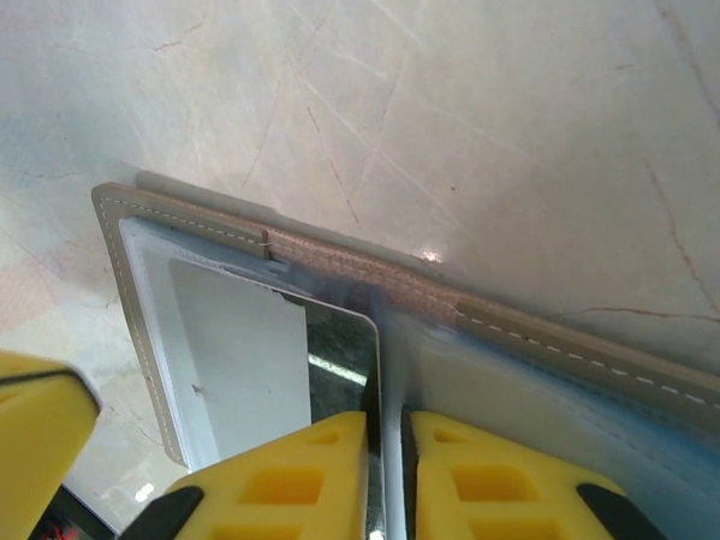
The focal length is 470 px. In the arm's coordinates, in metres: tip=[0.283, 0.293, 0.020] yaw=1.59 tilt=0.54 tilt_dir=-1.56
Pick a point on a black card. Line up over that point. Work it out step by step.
Black card: at (343, 355)
Where the gripper would land: (386, 435)
Offset right in the picture ≈ -0.009 m
Offset up in the picture ≈ 0.016 m
Picture right, in the arm's axes = (cos(yaw), sin(yaw)) = (cos(1.59), sin(1.59)) = (-0.019, 1.000)
Picture up, in the arm's axes = (-sin(yaw), cos(yaw)) = (-1.000, -0.019)
Move = offset right * picture right + offset up * picture up = -0.009 * (-0.019, 1.000) + 0.016 * (-1.000, -0.019) = (-0.016, -0.009) m
Target = tip + move = (0.283, 0.293) + (-0.016, -0.009) = (0.267, 0.284) m
Distance to move = sqrt((-0.016)^2 + (-0.009)^2) = 0.018 m
Lined up already (within 0.02 m)? 0.018 < 0.02, so yes
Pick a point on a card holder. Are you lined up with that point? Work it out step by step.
Card holder: at (228, 328)
Where the gripper would land: (386, 435)
Offset right in the picture ≈ -0.042 m
Offset up in the picture ≈ 0.011 m
Picture right, in the arm's axes = (cos(yaw), sin(yaw)) = (cos(1.59), sin(1.59)) = (-0.019, 1.000)
Picture up, in the arm's axes = (-sin(yaw), cos(yaw)) = (-1.000, -0.019)
Move = offset right * picture right + offset up * picture up = -0.042 * (-0.019, 1.000) + 0.011 * (-1.000, -0.019) = (-0.010, -0.042) m
Target = tip + move = (0.283, 0.293) + (-0.010, -0.042) = (0.273, 0.251) m
Distance to move = sqrt((-0.010)^2 + (-0.042)^2) = 0.043 m
Lined up (within 0.02 m)? 0.043 >= 0.02, so no
